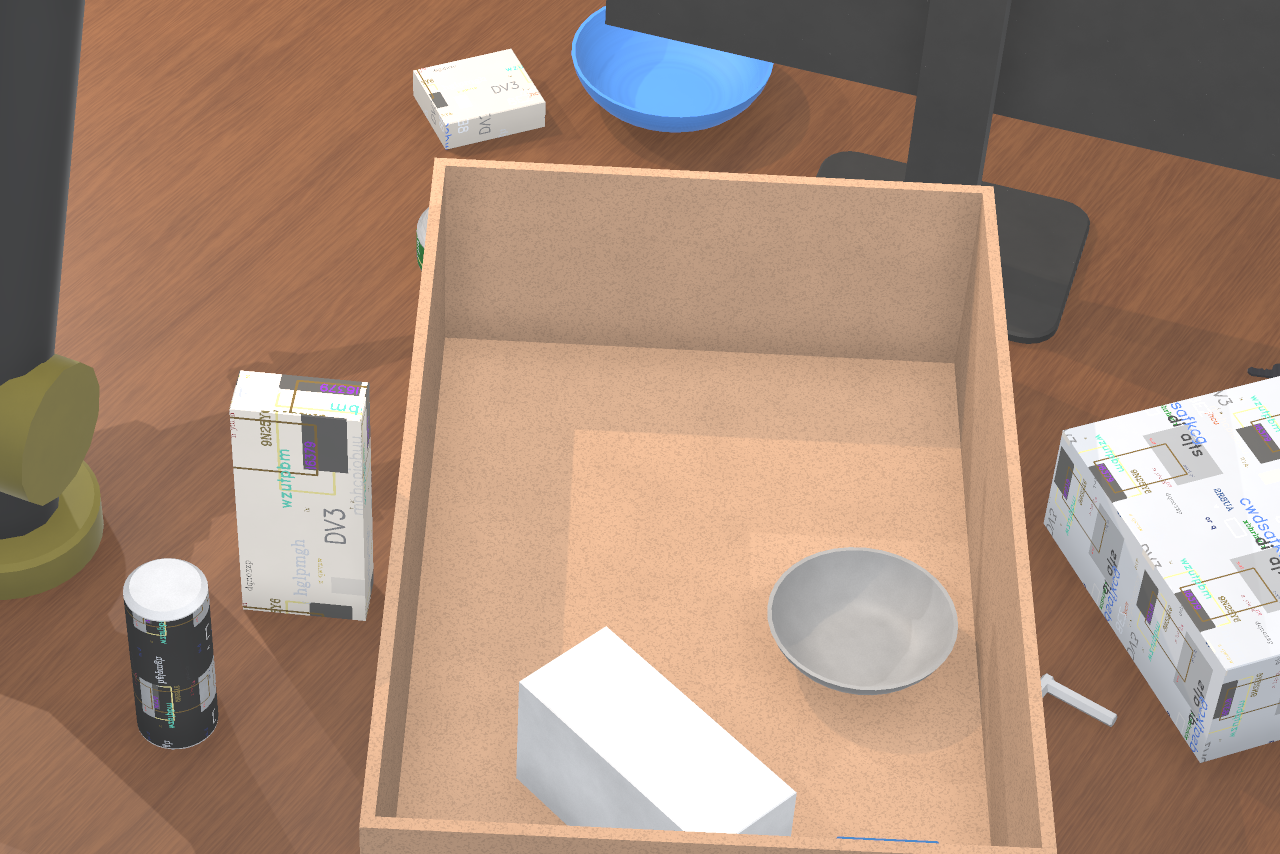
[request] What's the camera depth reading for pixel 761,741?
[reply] 1.98 meters.
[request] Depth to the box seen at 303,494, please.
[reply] 1.96 meters.
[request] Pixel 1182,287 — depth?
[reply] 2.33 meters.
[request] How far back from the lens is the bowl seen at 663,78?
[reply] 2.48 meters.
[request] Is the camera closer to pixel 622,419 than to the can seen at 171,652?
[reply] No.
